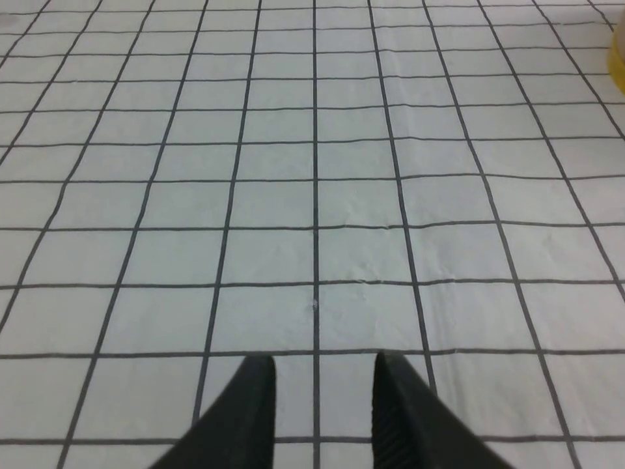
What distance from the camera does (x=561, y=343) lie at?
251 mm

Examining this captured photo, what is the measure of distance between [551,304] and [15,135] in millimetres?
323

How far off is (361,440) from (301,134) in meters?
0.21

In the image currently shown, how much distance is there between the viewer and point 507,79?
419 mm

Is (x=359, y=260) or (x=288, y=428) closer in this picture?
(x=288, y=428)

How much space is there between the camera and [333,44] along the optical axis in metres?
0.46

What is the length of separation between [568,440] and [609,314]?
70 mm

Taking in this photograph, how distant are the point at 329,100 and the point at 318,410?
0.23m

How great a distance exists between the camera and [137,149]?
354 millimetres

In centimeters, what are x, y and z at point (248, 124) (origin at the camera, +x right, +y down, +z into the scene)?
(-4.1, -7.0, 37.5)

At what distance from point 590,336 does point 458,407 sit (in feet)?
0.23

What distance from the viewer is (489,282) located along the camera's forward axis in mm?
276

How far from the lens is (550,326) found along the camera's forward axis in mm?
257

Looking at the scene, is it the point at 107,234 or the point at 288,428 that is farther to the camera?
the point at 107,234

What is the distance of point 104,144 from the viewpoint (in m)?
0.36

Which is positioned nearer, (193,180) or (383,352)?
(383,352)

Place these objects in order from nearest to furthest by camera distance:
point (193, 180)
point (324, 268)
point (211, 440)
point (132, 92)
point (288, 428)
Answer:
point (211, 440)
point (288, 428)
point (324, 268)
point (193, 180)
point (132, 92)

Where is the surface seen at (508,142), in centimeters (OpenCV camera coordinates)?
(11.9, -5.6, 36.2)

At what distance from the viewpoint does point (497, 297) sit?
0.27m

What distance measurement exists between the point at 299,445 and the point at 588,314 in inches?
5.56

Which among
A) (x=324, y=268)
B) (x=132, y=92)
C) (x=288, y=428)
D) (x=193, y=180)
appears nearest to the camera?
(x=288, y=428)

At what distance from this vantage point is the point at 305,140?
363 millimetres

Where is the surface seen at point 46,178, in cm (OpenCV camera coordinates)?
(-15.1, -3.2, 33.4)
